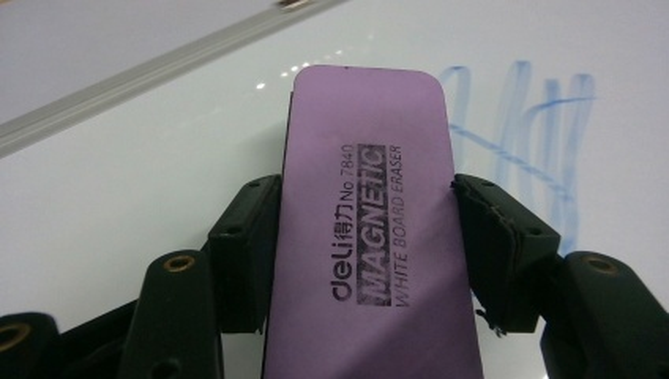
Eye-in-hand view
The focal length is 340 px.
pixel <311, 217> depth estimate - 0.08 m
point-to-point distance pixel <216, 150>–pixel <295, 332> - 0.10 m
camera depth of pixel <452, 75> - 0.17 m
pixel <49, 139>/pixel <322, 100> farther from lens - pixel <49, 139>
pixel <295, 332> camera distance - 0.07 m
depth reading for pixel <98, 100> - 0.16 m
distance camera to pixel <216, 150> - 0.15 m
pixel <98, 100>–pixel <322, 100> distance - 0.13 m
